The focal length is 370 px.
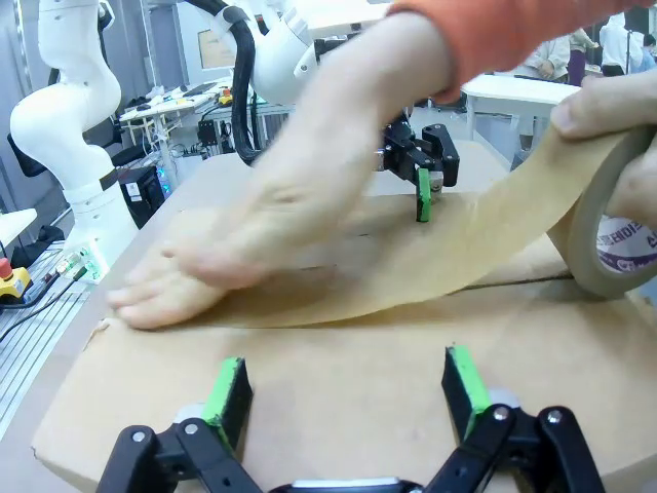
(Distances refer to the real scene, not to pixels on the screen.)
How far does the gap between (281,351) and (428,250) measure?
4.62 inches

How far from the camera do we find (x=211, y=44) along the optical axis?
2.513m

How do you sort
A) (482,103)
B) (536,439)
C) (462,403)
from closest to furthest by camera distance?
(536,439) → (462,403) → (482,103)

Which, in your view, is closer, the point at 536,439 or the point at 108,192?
the point at 536,439

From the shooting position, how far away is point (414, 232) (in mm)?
261

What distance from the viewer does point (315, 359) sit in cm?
17.1

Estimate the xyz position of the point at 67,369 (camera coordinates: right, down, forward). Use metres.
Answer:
(-0.268, 0.115, 0.302)

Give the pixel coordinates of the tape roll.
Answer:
(608, 231)

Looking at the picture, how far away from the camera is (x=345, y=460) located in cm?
12.5

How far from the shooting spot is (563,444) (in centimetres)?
7.6

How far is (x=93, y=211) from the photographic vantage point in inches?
22.95

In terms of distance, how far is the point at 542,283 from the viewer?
0.685ft

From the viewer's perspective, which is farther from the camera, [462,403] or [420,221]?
[420,221]

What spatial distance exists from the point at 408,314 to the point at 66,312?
658 mm

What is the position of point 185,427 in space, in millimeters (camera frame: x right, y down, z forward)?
(-44, 52, 99)

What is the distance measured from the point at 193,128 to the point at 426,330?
90.44 inches

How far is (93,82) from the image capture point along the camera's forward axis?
529 mm

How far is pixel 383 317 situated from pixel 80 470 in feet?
0.587
